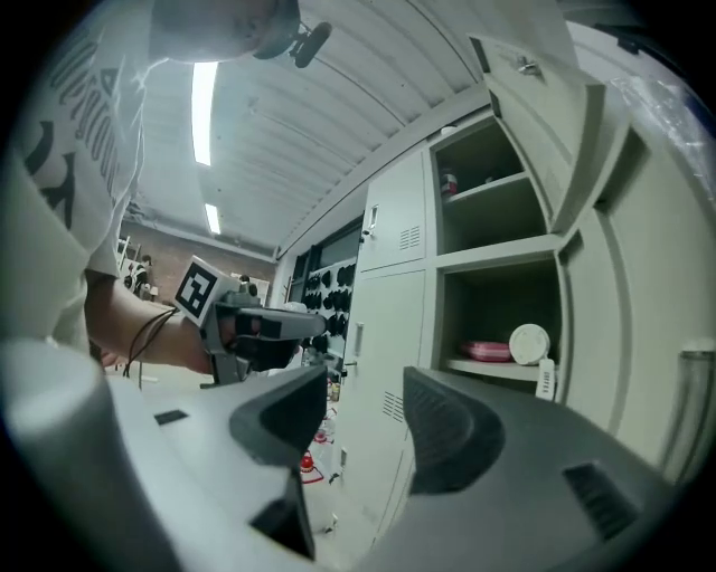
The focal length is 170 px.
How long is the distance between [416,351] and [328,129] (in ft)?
6.374

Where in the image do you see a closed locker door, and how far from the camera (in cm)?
[392,335], 43.0 cm

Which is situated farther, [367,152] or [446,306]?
[367,152]

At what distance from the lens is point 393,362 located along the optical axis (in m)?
0.404

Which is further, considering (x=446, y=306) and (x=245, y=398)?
(x=446, y=306)

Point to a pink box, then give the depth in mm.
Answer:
[489,351], 319 mm

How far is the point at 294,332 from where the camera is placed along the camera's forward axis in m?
0.182

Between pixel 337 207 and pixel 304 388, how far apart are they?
2.336 m

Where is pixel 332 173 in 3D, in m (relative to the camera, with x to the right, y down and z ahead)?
(-0.372, -1.384, 1.858)

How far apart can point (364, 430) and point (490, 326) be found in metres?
0.550

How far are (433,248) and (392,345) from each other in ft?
0.882

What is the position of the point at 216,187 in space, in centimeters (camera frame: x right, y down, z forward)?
(-239.2, -160.2, 200.9)

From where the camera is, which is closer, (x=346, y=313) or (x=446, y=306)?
(x=446, y=306)

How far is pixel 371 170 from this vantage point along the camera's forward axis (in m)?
1.549

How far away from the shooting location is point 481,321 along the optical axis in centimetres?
54.5

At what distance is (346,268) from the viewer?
7.063 ft

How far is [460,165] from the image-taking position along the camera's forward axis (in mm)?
500

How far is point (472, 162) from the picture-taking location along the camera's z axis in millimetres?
470

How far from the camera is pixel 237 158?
1534 millimetres

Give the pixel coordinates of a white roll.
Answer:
[529,343]
